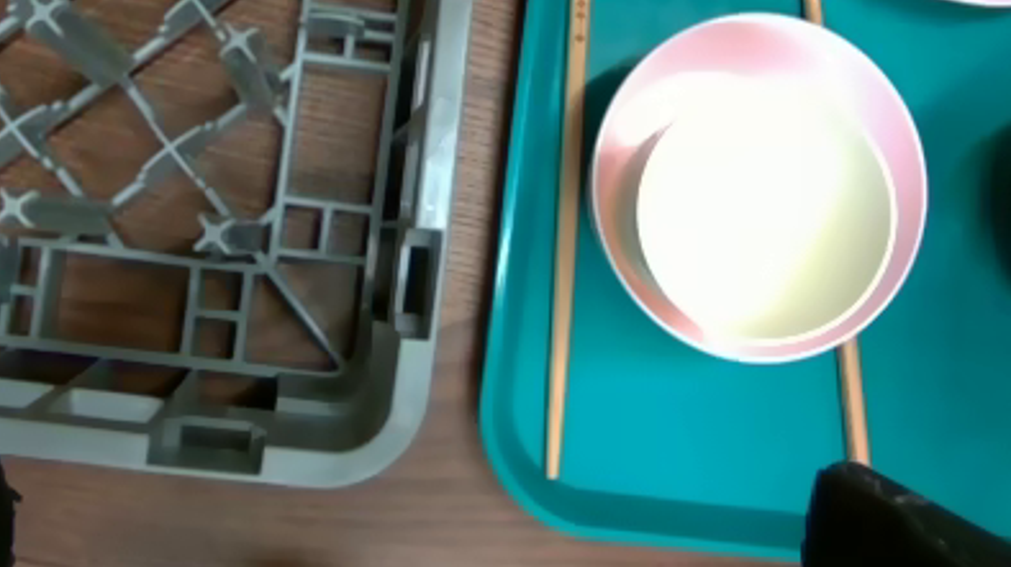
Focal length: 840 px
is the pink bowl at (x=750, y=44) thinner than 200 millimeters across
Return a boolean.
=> true
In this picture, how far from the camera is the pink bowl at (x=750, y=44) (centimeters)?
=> 28.8
